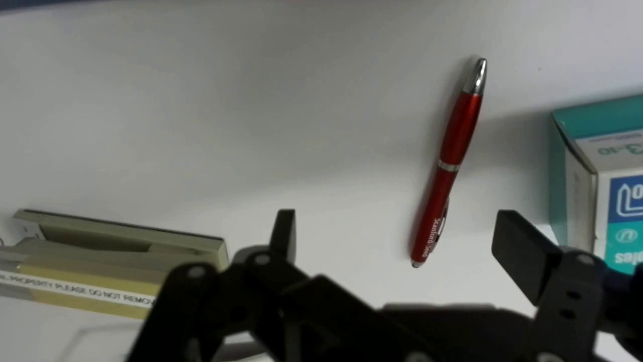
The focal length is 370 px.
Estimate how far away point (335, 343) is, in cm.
8.0
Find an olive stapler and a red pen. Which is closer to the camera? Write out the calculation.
Olive stapler: pixel (100, 274), depth ≈ 24.4 cm
Red pen: pixel (448, 163), depth ≈ 20.0 cm
Comparison: 20.0 < 24.4
Closer to the camera: red pen
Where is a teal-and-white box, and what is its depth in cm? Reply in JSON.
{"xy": [605, 186], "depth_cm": 13.6}
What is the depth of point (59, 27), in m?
0.210
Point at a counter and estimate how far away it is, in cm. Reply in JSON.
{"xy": [240, 125], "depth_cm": 22.1}
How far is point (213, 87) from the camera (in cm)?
21.1
